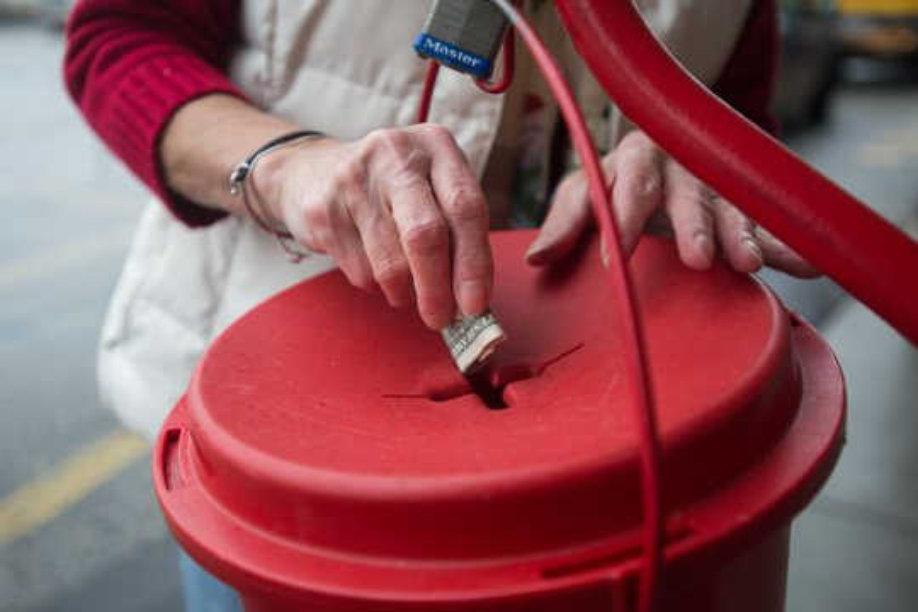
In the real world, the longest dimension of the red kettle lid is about 23.6 centimeters.
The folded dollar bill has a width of 2.5 centimeters.
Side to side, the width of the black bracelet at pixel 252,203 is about 5.8 centimeters.
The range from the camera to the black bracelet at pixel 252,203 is 68.8 centimeters.
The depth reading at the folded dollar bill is 59.9 centimeters.
